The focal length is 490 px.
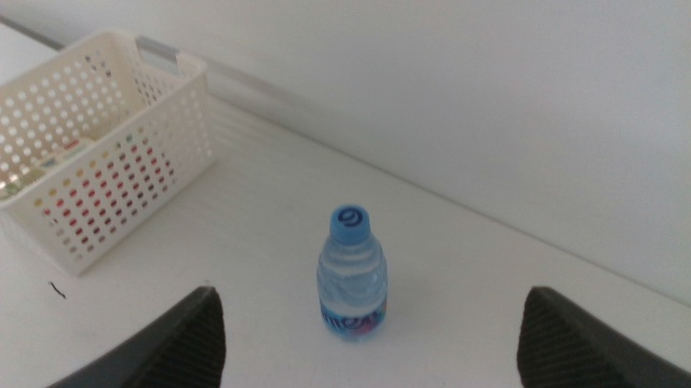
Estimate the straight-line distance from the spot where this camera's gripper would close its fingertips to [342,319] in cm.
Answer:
33.9

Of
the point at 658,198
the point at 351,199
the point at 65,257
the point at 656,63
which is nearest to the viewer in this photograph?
the point at 656,63

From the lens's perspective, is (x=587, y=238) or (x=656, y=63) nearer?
(x=656, y=63)

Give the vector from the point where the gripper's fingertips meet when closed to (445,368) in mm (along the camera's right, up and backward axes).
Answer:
(94, -131, -346)

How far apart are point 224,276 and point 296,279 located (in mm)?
80

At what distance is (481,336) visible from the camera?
1.595ft

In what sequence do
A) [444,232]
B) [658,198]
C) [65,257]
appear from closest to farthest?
[658,198] < [65,257] < [444,232]

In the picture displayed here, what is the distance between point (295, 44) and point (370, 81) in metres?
0.11

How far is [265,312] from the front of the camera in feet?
1.66

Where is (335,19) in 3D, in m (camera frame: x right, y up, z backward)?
(-0.003, 0.193, -0.534)

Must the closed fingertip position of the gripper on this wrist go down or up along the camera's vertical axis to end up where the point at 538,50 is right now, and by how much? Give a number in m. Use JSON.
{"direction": "up", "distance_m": 0.160}

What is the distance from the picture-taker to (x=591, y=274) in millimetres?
533

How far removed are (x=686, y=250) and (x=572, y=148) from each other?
0.15m

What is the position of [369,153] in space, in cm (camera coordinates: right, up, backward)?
(4.2, 5.8, -65.0)

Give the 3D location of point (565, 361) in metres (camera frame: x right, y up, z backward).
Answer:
(0.045, -0.032, -0.096)

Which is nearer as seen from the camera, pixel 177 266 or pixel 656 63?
pixel 656 63

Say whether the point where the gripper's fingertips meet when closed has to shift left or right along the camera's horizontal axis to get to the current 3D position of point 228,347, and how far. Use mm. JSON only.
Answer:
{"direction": "left", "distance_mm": 115}

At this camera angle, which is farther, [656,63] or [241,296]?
[241,296]

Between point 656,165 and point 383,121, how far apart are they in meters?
0.28

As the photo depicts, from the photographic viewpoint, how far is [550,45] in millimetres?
420

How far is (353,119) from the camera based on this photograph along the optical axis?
62.4 cm

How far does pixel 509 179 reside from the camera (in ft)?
1.78

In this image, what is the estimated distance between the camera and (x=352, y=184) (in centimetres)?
63.0

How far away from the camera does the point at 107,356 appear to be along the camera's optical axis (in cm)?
8.5

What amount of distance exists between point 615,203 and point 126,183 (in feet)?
1.67

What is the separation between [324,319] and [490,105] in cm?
27.1

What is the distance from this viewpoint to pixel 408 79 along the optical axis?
20.88 inches
